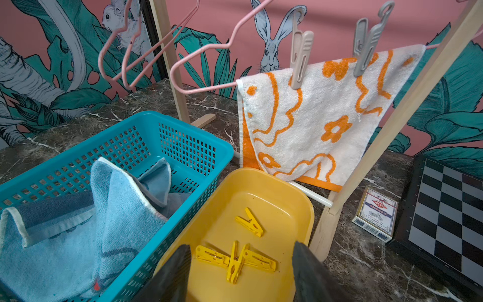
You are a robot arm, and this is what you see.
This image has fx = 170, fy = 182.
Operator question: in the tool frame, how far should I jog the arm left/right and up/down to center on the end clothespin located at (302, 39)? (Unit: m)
In gripper coordinates, pointing the fingers straight at the end clothespin located at (302, 39) calls for a shift of 0.067 m right and 0.111 m up.

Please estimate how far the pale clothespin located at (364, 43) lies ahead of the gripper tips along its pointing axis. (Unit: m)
The pale clothespin located at (364, 43) is 0.181 m ahead.

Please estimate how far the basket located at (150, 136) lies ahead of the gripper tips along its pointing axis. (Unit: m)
The basket located at (150, 136) is 0.323 m ahead.

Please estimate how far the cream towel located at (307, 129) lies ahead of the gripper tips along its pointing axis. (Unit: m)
The cream towel located at (307, 129) is 0.191 m ahead.

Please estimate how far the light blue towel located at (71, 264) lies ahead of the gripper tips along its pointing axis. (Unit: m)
The light blue towel located at (71, 264) is 0.086 m ahead.

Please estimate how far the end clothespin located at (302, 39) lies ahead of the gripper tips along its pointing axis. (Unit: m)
The end clothespin located at (302, 39) is 0.155 m ahead.

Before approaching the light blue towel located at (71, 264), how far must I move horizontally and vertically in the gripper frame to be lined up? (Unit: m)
To line the gripper up with the light blue towel located at (71, 264) in its own frame, it should move 0.242 m left and 0.150 m down.

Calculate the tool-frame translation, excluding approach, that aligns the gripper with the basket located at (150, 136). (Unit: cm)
The sideways and vertical offset from the gripper's axis to the basket located at (150, 136) is 22.1 cm left and 5.9 cm down.

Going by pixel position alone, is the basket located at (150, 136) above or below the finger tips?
In the picture, the basket located at (150, 136) is above the finger tips.

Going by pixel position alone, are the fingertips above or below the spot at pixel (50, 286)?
In the picture, the fingertips are above the spot at pixel (50, 286).

